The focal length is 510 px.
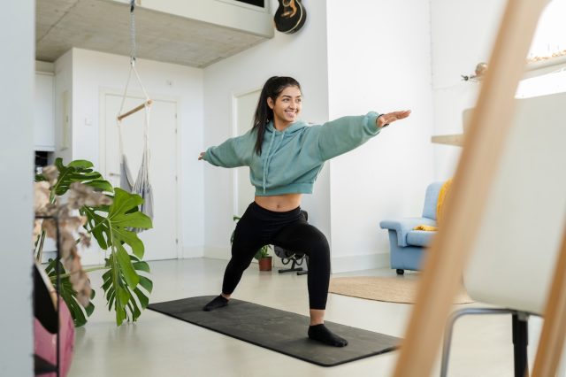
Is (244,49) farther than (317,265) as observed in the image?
Yes

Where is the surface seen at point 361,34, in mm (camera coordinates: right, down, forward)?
(863, -1702, 5613)

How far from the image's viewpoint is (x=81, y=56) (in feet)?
21.1

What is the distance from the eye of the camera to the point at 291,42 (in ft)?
19.0

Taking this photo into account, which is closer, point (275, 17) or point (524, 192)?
point (524, 192)

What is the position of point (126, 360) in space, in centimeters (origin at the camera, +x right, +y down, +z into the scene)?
(-68, 75, 222)

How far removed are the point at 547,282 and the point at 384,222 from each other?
4043mm

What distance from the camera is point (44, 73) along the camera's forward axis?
22.8 feet

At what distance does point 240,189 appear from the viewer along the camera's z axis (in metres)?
6.62

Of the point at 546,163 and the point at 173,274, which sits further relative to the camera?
the point at 173,274

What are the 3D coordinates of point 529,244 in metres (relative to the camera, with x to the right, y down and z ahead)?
(0.52, 0.12, 1.07)

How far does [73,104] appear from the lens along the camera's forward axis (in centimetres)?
631

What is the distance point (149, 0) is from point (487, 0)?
3.67m

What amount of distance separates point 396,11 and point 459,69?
3.25ft

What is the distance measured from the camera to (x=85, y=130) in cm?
640

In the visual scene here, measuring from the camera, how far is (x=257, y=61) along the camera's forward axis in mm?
6305

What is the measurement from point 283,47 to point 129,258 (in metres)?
4.01

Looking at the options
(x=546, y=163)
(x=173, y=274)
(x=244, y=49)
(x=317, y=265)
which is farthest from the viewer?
(x=244, y=49)

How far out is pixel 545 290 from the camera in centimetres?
105

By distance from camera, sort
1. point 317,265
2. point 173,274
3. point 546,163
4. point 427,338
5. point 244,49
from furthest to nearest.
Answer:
point 244,49, point 173,274, point 317,265, point 546,163, point 427,338

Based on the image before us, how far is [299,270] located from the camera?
17.3 feet

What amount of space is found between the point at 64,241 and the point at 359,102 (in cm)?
489

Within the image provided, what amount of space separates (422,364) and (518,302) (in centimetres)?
77
